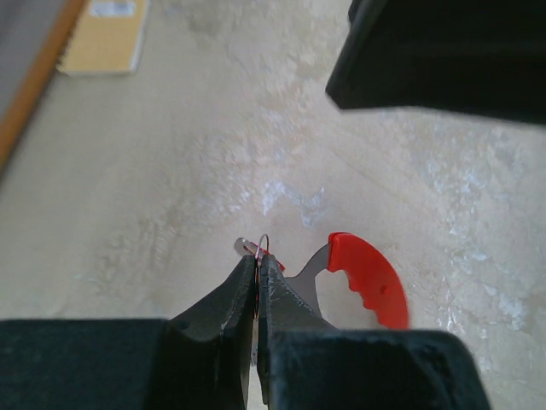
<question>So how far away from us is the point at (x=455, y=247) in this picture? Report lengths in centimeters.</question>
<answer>Its depth is about 26.0 cm.</answer>
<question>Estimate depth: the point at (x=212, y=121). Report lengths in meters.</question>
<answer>About 0.319 m from the camera.</answer>
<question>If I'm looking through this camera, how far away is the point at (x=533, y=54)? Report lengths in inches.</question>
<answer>Estimated at 2.9 in.</answer>
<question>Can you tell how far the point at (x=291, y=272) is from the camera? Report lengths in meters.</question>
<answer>0.267 m.</answer>
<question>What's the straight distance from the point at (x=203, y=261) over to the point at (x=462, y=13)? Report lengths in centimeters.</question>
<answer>About 24.5 cm apart.</answer>
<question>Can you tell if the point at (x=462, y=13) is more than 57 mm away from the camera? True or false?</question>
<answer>True</answer>
